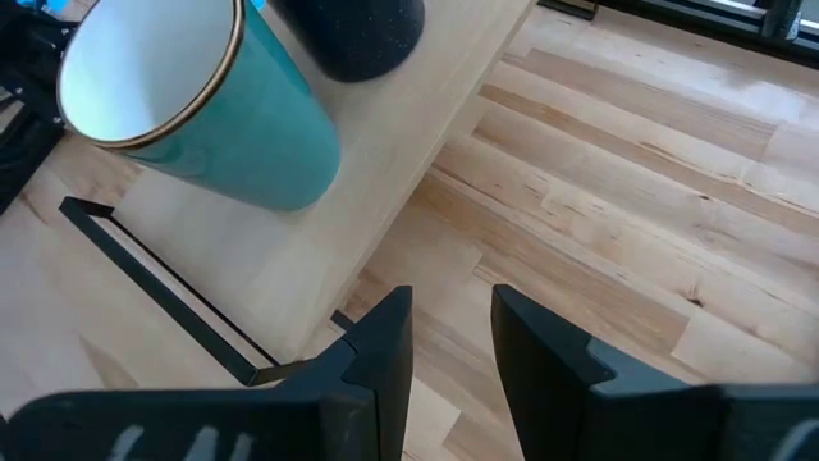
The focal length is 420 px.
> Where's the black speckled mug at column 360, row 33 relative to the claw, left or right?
Hmm, left.
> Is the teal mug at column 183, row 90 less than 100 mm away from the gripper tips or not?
no
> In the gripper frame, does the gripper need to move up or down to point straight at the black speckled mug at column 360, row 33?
Shift up.
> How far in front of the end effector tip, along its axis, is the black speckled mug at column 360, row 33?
About 171 mm, forward only.
